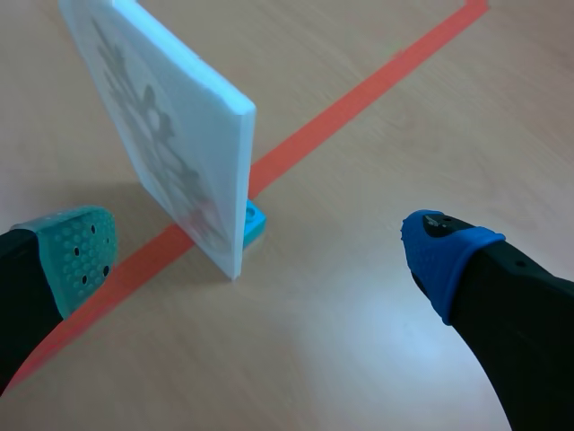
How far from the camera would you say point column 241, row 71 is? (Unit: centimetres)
28.8 centimeters
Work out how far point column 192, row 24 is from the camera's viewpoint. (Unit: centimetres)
30.7 centimeters
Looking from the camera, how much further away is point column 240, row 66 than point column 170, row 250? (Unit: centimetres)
7.1 centimeters
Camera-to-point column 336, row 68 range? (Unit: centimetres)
30.0 centimeters
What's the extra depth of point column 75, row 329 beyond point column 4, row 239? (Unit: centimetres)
11.2 centimeters
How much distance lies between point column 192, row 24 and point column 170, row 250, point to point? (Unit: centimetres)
20.9 centimeters
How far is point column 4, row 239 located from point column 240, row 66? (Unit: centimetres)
24.5 centimeters
